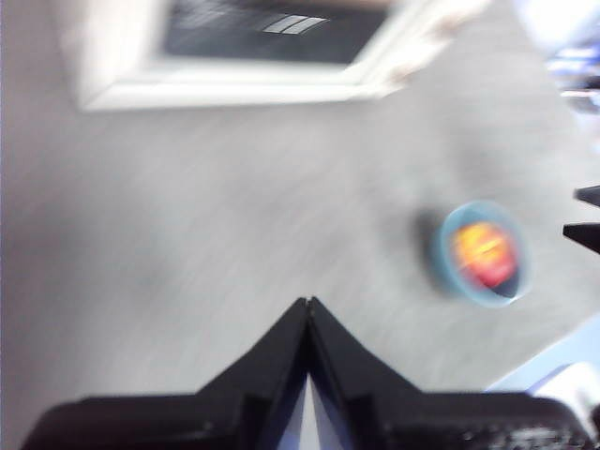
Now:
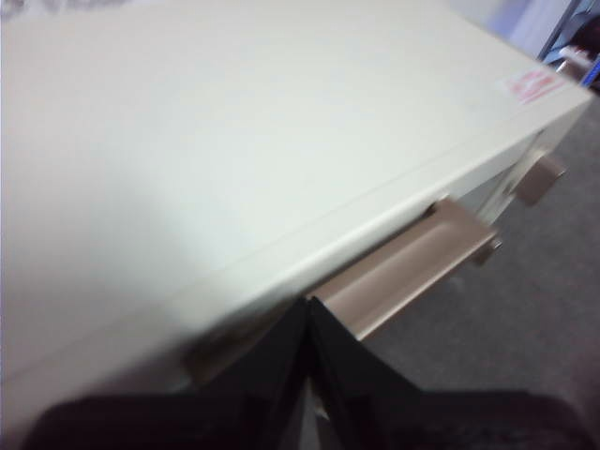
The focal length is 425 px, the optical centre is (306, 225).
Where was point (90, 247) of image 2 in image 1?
out of view
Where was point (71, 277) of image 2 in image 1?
out of view
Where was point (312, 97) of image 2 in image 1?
out of view
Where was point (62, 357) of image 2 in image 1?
out of view
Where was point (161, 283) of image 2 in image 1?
out of view
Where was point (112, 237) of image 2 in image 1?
out of view
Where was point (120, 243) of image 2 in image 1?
out of view
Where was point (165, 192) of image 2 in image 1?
out of view
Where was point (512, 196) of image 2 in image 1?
[431, 36]
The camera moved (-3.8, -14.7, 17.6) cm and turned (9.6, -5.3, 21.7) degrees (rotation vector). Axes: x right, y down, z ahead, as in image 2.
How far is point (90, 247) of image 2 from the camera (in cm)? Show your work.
In image 1: out of view, so can't triangulate
Depth: about 14.6 cm
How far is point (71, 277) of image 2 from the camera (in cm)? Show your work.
In image 1: out of view, so can't triangulate
Depth: about 13.7 cm
